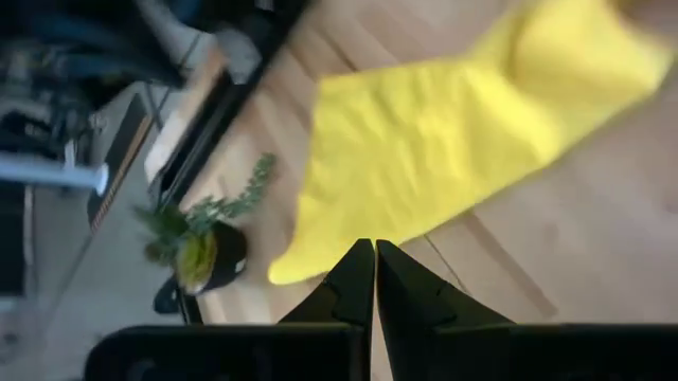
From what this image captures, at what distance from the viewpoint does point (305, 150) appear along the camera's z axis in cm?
41.1

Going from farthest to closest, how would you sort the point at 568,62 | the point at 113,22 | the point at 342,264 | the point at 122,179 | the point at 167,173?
the point at 122,179, the point at 167,173, the point at 568,62, the point at 113,22, the point at 342,264

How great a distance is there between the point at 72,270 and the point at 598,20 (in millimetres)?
4735

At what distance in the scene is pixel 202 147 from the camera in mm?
542

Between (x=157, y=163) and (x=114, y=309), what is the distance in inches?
114.99

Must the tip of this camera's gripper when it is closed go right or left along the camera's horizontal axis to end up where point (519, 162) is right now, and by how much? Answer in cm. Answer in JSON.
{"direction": "right", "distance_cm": 11.9}

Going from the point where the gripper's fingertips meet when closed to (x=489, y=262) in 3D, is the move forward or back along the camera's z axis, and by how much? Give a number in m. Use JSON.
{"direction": "forward", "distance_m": 0.155}

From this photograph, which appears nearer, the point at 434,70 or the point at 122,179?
the point at 434,70

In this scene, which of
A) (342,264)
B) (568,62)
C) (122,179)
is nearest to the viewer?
(342,264)

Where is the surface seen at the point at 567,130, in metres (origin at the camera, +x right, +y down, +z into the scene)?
(0.151, -0.042, 0.228)

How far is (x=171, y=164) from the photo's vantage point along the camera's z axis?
602mm

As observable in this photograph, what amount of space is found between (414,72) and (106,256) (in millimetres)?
3677

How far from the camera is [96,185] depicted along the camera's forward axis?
3388 millimetres

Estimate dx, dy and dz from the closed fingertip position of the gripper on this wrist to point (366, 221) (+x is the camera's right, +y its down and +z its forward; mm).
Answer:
(12, 7, 209)

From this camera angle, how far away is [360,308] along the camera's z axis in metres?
0.063

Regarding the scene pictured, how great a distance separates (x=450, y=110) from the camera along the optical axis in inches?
11.18

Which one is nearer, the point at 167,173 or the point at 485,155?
the point at 485,155

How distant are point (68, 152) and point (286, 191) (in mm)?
4406

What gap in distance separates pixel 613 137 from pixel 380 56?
0.721 ft

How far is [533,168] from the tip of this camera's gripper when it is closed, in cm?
18.9

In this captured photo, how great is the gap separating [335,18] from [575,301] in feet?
1.218

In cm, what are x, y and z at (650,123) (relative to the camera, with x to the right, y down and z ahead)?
(19.5, -4.4, 21.4)

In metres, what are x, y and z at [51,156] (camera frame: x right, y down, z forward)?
(-3.183, -0.410, 3.714)

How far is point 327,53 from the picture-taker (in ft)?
1.336

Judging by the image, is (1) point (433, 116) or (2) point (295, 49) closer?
(1) point (433, 116)

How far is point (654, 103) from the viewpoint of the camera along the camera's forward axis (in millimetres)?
214

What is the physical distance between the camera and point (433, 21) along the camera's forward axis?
322 mm
